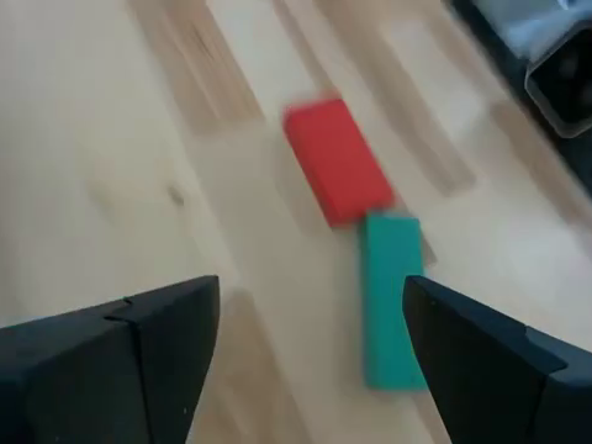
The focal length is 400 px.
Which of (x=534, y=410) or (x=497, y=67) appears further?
(x=497, y=67)

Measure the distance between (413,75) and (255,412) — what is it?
196mm

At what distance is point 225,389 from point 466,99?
20.1 centimetres

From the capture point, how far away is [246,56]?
0.718 ft

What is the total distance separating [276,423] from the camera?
0.518ft

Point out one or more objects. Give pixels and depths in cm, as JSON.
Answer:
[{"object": "red block", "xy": [337, 160], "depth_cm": 19.3}]

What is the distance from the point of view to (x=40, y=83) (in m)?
0.193

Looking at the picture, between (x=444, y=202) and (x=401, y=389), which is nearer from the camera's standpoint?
(x=401, y=389)

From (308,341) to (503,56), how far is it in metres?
0.208

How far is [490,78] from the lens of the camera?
0.241m

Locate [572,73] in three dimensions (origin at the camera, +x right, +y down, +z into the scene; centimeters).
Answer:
(14.1, -7.6, 20.9)

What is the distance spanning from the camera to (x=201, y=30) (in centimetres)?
22.1

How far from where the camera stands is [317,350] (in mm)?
171

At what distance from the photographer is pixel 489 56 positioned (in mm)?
247

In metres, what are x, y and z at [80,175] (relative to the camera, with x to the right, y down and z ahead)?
(-0.100, -0.021, 0.180)

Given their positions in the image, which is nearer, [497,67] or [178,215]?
[178,215]

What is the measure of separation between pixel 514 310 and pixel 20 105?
0.257 meters

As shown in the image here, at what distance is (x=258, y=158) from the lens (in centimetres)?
19.8
